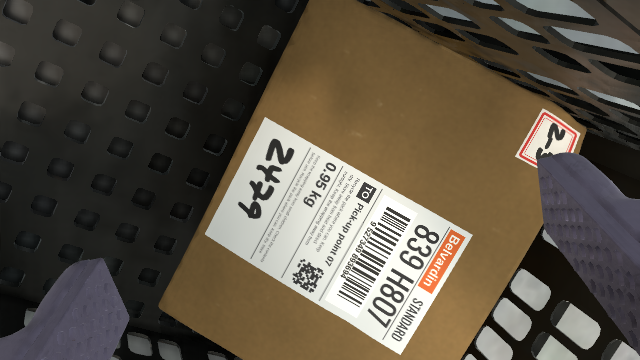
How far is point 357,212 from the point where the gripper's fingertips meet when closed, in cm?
13.9

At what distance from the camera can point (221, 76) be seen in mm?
409

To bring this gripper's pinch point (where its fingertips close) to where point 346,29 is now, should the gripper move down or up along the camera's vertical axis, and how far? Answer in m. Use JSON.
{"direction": "up", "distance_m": 0.088}

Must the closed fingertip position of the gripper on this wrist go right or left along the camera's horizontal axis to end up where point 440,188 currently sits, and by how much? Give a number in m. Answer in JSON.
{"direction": "right", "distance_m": 0.057}

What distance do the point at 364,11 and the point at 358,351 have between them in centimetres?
16.6

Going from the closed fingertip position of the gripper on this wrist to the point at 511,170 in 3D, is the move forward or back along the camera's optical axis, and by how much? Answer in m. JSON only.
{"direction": "forward", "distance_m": 0.124}

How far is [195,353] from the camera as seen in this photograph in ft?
1.507

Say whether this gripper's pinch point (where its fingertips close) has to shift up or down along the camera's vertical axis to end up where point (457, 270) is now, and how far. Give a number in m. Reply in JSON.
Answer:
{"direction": "down", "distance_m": 0.027}

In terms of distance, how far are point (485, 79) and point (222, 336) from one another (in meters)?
0.184

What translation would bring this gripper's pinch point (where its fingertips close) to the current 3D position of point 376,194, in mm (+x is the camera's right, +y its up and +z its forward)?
(27, 9, 135)

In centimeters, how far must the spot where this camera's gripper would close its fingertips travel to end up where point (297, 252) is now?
14.7

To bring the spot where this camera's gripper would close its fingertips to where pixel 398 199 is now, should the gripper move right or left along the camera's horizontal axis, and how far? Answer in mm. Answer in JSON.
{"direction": "right", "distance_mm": 37}

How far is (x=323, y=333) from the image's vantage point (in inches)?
11.80

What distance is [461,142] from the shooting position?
0.279 meters

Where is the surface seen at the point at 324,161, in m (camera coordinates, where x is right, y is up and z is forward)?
(0.002, 0.009, 0.292)

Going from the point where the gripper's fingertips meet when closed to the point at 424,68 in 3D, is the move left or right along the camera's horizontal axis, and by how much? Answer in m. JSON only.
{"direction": "right", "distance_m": 0.049}

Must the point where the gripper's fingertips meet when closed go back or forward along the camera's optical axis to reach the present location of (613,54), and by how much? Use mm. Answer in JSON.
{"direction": "forward", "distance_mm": 32}

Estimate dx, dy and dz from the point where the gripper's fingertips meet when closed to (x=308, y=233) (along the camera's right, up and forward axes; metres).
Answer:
(-0.006, -0.011, 0.144)

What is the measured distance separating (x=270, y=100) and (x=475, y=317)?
0.145 meters

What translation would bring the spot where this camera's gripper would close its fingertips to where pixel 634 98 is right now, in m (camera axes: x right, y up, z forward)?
(0.116, 0.046, 0.069)
